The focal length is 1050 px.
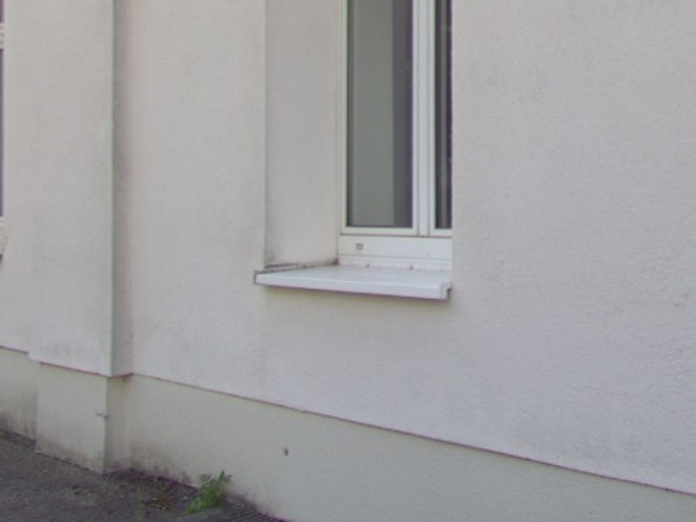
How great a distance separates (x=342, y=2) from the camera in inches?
187

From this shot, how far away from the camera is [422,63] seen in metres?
4.32

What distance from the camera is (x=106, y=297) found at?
213 inches

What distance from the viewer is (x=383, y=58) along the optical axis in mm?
5069

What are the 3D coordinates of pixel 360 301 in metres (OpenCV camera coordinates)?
(0.07, 0.17, 4.76)

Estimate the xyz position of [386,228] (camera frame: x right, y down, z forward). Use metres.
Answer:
(0.19, -0.15, 5.04)

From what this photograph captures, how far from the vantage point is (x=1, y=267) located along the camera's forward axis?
7.45 meters

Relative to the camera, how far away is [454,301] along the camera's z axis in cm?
421

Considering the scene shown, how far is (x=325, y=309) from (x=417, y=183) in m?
0.74

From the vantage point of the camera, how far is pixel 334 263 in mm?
4821

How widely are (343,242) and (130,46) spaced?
1526mm

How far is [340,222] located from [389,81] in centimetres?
73

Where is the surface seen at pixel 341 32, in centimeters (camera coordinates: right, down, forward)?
(-2, -100, 477)

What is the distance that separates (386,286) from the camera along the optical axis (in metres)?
4.55

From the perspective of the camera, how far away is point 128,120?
213 inches
